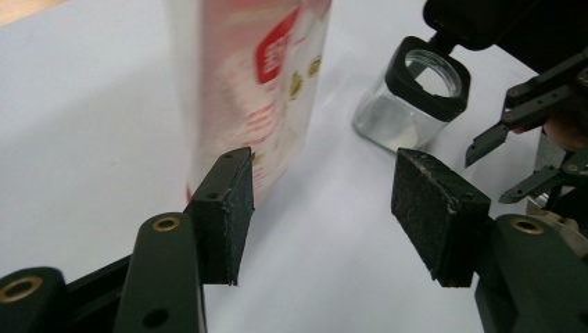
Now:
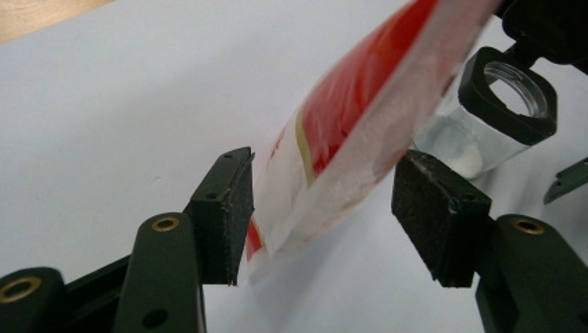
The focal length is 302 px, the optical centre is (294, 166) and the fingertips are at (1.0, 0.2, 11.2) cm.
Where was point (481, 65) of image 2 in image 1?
[404, 53]
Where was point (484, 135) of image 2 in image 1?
[417, 116]
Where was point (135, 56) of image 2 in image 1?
[89, 53]
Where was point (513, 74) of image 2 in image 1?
[435, 60]
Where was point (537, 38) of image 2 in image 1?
[453, 27]
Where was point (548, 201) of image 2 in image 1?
[467, 165]
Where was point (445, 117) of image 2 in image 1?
[380, 101]
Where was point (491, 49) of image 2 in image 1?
[414, 38]
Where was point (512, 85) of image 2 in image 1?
[436, 70]
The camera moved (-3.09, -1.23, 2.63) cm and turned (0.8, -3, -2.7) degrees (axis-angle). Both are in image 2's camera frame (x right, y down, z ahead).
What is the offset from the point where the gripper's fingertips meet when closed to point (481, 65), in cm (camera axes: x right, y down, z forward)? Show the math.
In image 1: (404, 53)
Lens distortion: small
Corrected for the turn = (404, 53) rotated by (-0.8, 3, 2.7) degrees = (427, 61)
Disparity in x = 427 - 481 = -54 px
Pixels from centre = 427 - 294 = 133 px
Depth = (focal length * move right - pixels from centre * move ahead) / disparity = (302 * (-3.09) - 133 * 2.63) / (-54) = (-933.18 - 349.79) / (-54) = -1282.97 / (-54) = 23.8 cm
Right of the camera ~ 15.0 cm
Down from the camera ~ -8.0 cm
From the fingertips = (right, down, depth) - fingertips = (15.0, -8.0, 23.8) - (1.0, 0.2, 11.2) = (14.0, -8.2, 12.6) cm
Between the fingers? no
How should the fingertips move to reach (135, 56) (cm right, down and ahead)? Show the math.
In image 1: (89, 53)
Lens distortion: small
Corrected for the turn = (89, 53) rotated by (-0.8, 3, 2.7) degrees = (117, 53)
Disparity in x = 117 - 135 = -18 px
Pixels from centre = 117 - 294 = -177 px
Depth = (focal length * move right - pixels from centre * move ahead) / disparity = (302 * (-3.09) - (-177) * 2.63) / (-18) = (-933.18 - (-465.51)) / (-18) = -467.67 / (-18) = 26.0 cm
Right of the camera ~ -13.9 cm
Down from the camera ~ -9.6 cm
From the fingertips = (right, down, depth) - fingertips = (-13.9, -9.6, 26.0) - (1.0, 0.2, 11.2) = (-14.9, -9.8, 14.8) cm
Between the fingers? no
